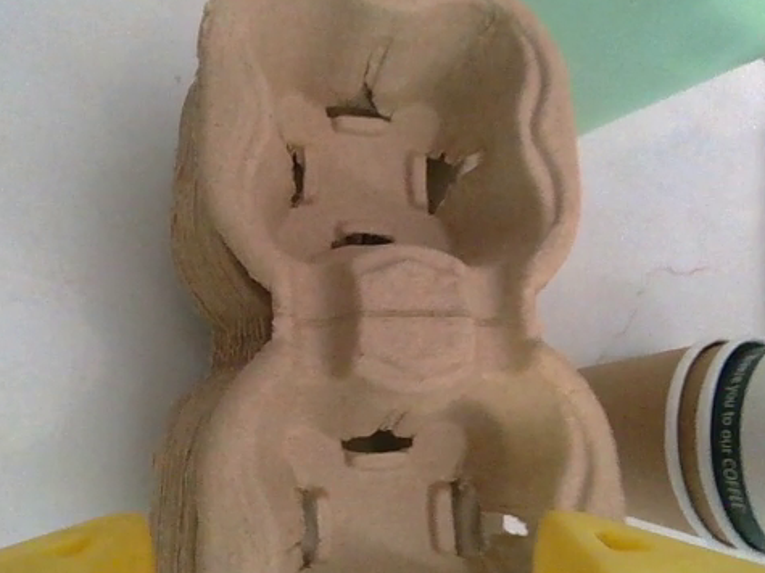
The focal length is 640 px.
In the left-right direction, how far is the takeout coffee at pixel (646, 440) from the fingers? Round it. Answer: right 13 cm
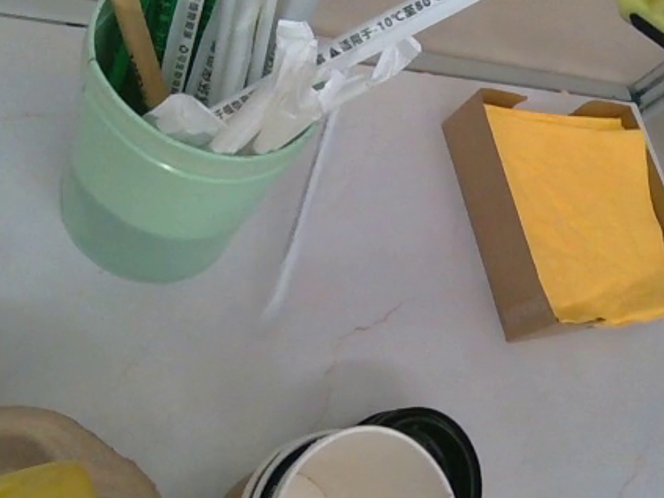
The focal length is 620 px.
In the left-right direction, how far is the napkin tray at pixel (479, 223) from the fingers? Round it. Answer: right 7 cm
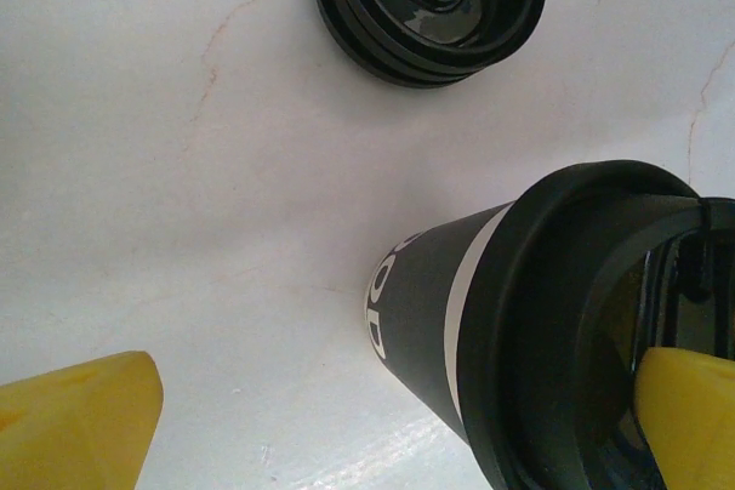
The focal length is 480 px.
In the left-right direction, how far is the black lid at pixel (571, 308) from the fingers? Round it. Answer: right 3 cm
